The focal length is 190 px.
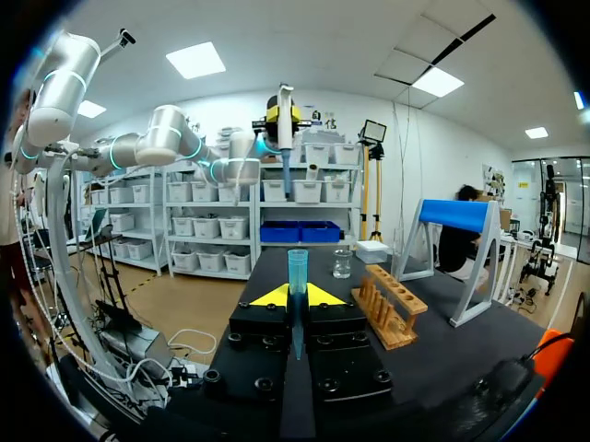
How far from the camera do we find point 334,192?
6.720ft

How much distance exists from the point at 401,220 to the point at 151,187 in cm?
342.5

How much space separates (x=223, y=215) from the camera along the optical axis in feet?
8.082

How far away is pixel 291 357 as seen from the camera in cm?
26.2

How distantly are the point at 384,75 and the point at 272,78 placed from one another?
149.8 centimetres

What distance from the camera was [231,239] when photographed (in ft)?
6.729

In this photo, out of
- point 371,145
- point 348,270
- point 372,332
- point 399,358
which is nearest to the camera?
point 399,358

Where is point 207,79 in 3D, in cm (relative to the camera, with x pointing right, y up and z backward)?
(-123.2, 183.5, -195.2)

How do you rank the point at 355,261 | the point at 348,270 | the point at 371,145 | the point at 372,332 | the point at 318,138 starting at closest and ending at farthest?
1. the point at 372,332
2. the point at 348,270
3. the point at 355,261
4. the point at 371,145
5. the point at 318,138

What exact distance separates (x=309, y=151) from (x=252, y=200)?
81.4cm

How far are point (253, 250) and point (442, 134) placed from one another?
3607mm

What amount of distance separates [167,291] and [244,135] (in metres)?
2.036

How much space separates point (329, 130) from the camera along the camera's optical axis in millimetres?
2499

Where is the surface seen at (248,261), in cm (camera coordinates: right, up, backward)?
(-57.9, -54.1, -214.4)

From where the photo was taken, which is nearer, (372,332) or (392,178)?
(372,332)

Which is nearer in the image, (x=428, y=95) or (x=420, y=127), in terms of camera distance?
(x=428, y=95)

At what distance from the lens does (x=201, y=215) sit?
2.474 m

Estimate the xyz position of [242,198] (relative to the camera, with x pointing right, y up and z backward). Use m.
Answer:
(-0.632, 0.187, -2.138)

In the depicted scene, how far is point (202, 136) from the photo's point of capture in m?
2.414

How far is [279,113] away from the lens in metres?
0.315

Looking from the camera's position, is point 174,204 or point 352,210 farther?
point 352,210

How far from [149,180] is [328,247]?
2856 millimetres

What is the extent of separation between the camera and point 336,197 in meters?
2.061
